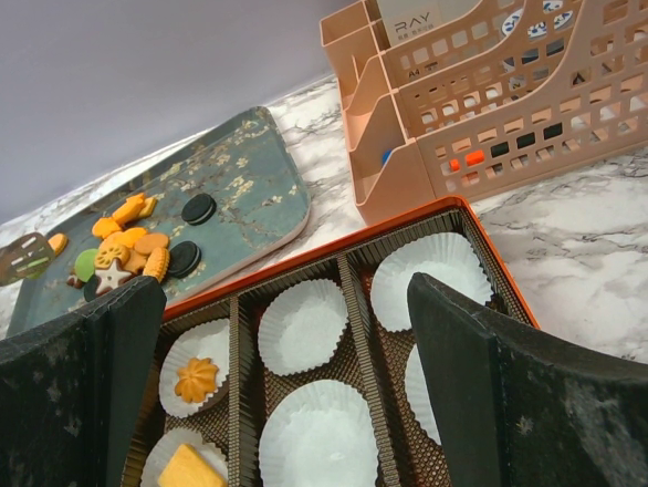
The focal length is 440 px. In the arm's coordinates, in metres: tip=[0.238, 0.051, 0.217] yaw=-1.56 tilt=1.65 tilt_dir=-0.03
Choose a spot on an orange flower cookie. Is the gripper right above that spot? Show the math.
Orange flower cookie: pixel (197, 379)
Going straight down, the gripper lands at: (426, 456)
Error right in the picture: about -0.184 m
Error up in the picture: about 0.087 m
Picture right, in the arm's axes = (cos(yaw), sin(yaw)) = (cos(-1.56), sin(-1.56)) = (0.011, -1.000)
Picture up, in the arm's axes = (-sin(yaw), cos(yaw)) = (1.000, 0.011)
Move = error right * picture right + error up * picture up = -0.184 * (0.011, -1.000) + 0.087 * (1.000, 0.011) = (0.085, 0.185) m
New position = tip + move = (0.238, 0.051) + (0.085, 0.185) = (0.323, 0.236) m
Length of the move = sqrt(0.085^2 + 0.185^2) = 0.204 m
Lined up (within 0.02 m)? 0.204 >= 0.02, so no
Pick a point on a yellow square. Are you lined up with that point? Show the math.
Yellow square: pixel (190, 470)
Going straight down, the gripper lands at: (426, 456)
Error right in the picture: about -0.180 m
Error up in the picture: about 0.012 m, after correcting for the viewing angle (in raw pixels, the point is below the landing spot)
Picture right, in the arm's axes = (cos(yaw), sin(yaw)) = (cos(-1.56), sin(-1.56)) = (0.011, -1.000)
Picture up, in the arm's axes = (-sin(yaw), cos(yaw)) = (1.000, 0.011)
Move = error right * picture right + error up * picture up = -0.180 * (0.011, -1.000) + 0.012 * (1.000, 0.011) = (0.010, 0.180) m
New position = tip + move = (0.238, 0.051) + (0.010, 0.180) = (0.248, 0.231) m
Length of the move = sqrt(0.010^2 + 0.180^2) = 0.180 m
Lined up (within 0.02 m)? 0.180 >= 0.02, so no
